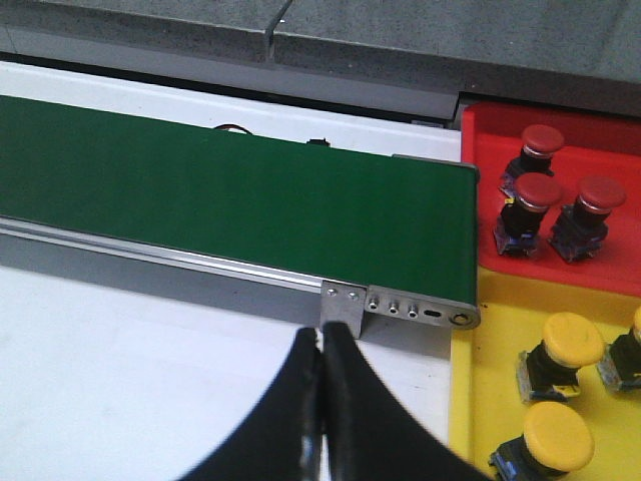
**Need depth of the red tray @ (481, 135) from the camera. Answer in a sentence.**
The depth is 23.0 inches.

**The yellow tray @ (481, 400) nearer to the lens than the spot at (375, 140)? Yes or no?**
Yes

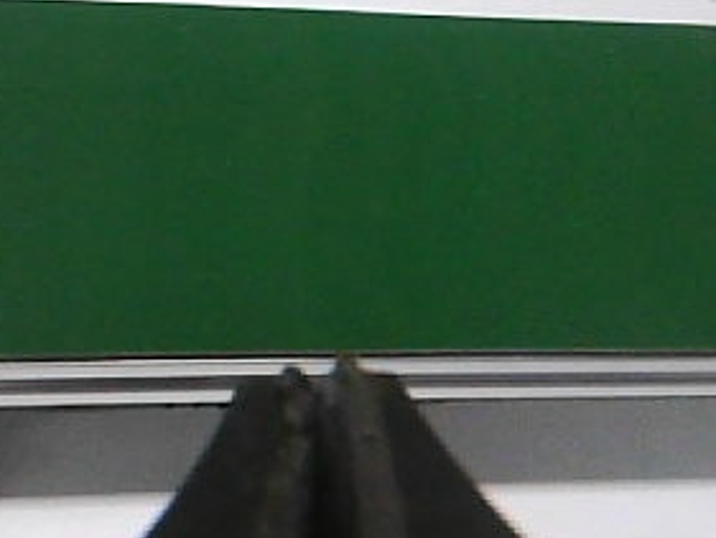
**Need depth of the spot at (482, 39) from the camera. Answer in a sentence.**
The depth is 17.5 inches.

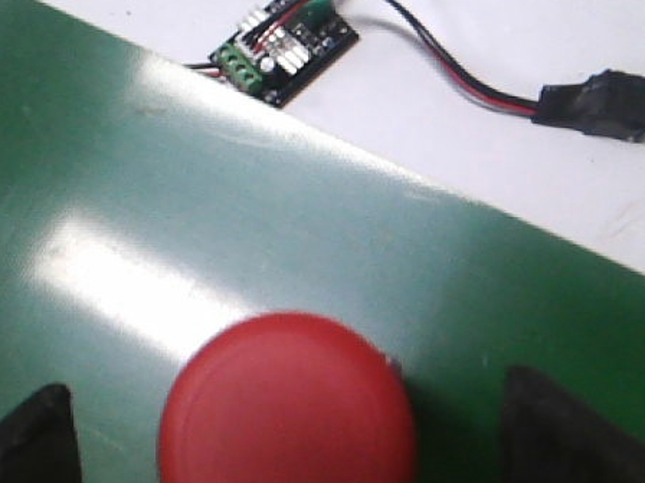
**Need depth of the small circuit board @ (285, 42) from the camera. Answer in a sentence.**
The depth is 10.6 inches.

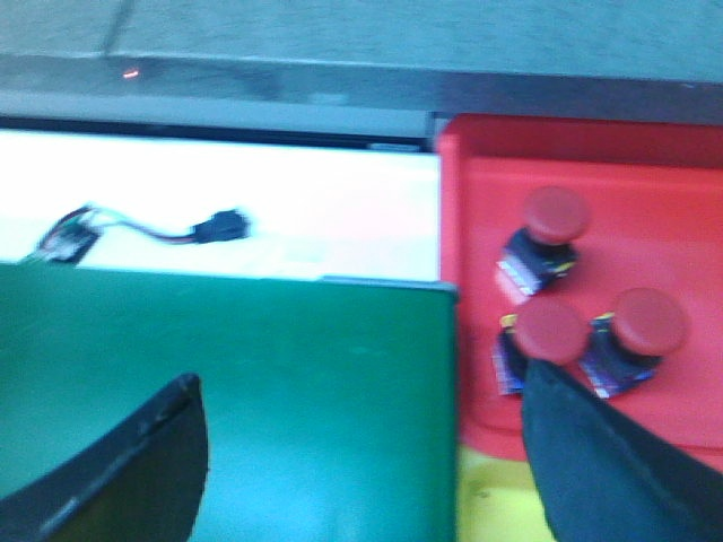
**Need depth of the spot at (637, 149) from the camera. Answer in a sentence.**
The depth is 16.3 inches.

